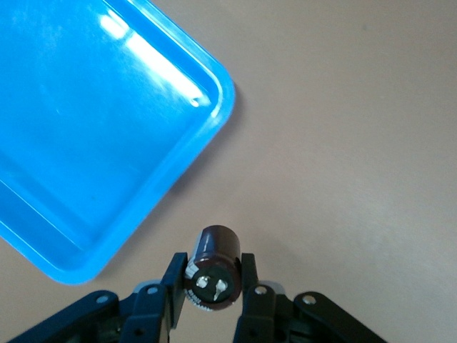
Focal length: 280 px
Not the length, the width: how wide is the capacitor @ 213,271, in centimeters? ~2.7cm
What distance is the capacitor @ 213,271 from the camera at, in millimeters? ~136mm
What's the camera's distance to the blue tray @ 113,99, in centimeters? ~27.5cm
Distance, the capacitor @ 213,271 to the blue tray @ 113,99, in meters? ~0.215m
